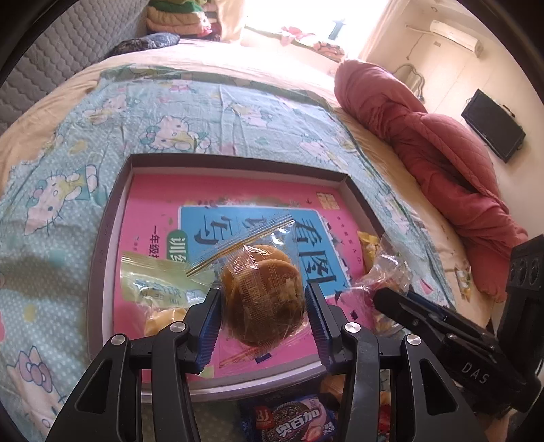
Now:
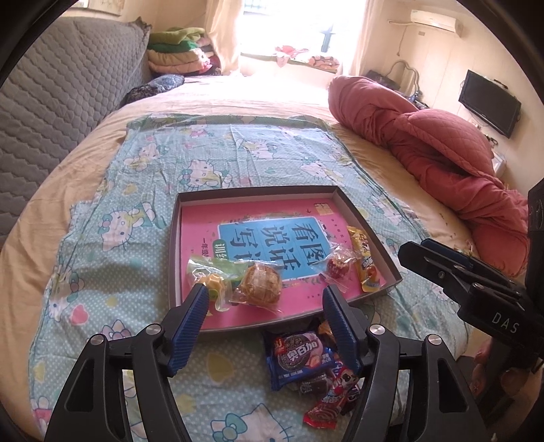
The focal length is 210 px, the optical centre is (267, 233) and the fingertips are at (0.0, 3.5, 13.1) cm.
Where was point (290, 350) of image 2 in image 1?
[281, 424]
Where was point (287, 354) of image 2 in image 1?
[276, 429]
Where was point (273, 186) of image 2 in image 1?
[264, 160]
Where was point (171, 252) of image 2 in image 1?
[100, 244]
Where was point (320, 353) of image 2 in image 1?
[322, 422]
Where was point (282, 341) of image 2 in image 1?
[270, 413]
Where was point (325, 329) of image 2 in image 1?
[329, 387]
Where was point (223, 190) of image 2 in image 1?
[196, 155]
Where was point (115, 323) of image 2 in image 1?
[31, 350]
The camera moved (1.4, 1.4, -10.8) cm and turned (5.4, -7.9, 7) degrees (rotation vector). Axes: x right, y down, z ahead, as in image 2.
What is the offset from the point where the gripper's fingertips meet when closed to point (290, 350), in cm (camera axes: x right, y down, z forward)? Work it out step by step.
Same point in image 1: (281, 424)
Lens distortion: too large to triangulate
Depth ≈ 19.0 cm
Right of the camera ≈ 2.4 cm
Down from the camera ≈ 12.0 cm
Offset = (right, down, depth) - fingertips = (2.4, 12.0, 19.0) - (0.0, 3.5, 13.1) = (2.4, 8.5, 5.9) cm
Between the fingers? no
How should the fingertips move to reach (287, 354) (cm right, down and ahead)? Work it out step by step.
Same point in image 1: (276, 429)
Lens distortion: too large to triangulate
Depth ≈ 18.7 cm
Right of the camera ≈ 2.0 cm
Down from the camera ≈ 12.3 cm
Offset = (right, down, depth) - fingertips = (2.0, 12.3, 18.7) - (0.0, 3.5, 13.1) = (2.0, 8.8, 5.6) cm
Between the fingers? no
